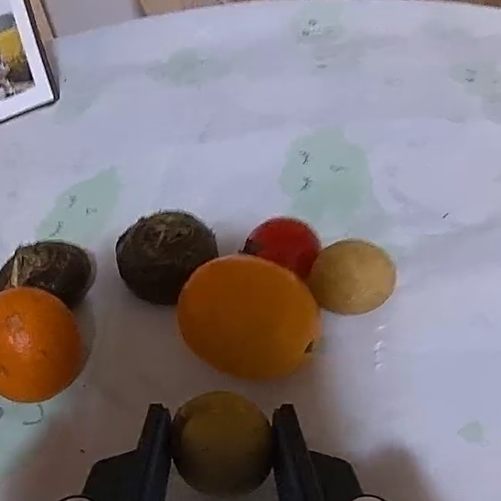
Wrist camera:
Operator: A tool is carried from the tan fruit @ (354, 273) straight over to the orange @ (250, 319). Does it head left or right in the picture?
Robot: left
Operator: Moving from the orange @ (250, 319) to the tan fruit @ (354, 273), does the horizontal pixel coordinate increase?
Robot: yes
